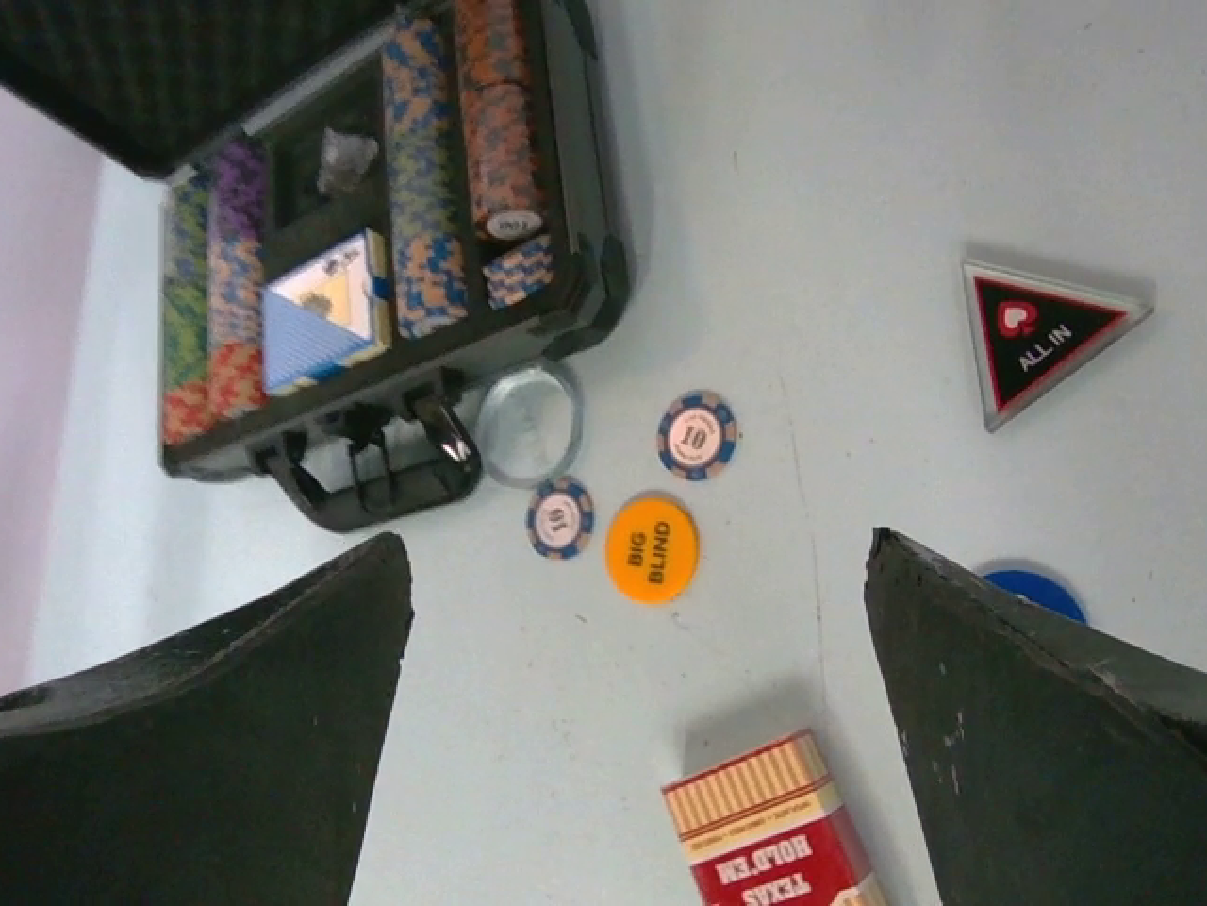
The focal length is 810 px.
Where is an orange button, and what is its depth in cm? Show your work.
Position in the image: (651, 542)
Edges: (652, 497), (652, 604)
Size in the image = 604 − 497 = 107 px
True size ≈ 5.0 cm
Distance from the camera = focal length × true size ÷ size in the image = 810 × 5.0 ÷ 107 = 37.9 cm
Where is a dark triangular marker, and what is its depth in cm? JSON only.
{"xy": [1045, 321], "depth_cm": 30.3}
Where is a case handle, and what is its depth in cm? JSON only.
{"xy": [434, 482], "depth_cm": 43.0}
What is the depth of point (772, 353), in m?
0.365
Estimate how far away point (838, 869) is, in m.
0.298
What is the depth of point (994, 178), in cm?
32.7
